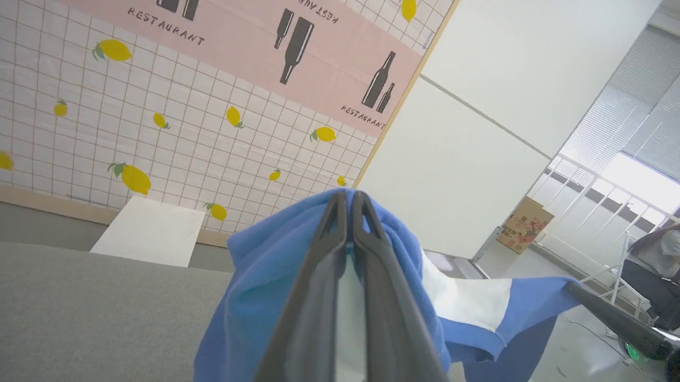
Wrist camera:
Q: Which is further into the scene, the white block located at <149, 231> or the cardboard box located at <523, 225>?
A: The cardboard box is the farther one.
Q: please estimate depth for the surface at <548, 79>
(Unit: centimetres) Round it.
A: Around 123 cm.
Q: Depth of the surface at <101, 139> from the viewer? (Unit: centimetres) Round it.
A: Looks like 71 cm.
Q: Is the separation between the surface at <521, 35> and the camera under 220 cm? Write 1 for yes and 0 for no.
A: 1
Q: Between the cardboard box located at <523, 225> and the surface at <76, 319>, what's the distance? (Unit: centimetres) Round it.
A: That's roughly 329 cm.
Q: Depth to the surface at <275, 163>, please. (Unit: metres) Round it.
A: Looks like 0.87 m.
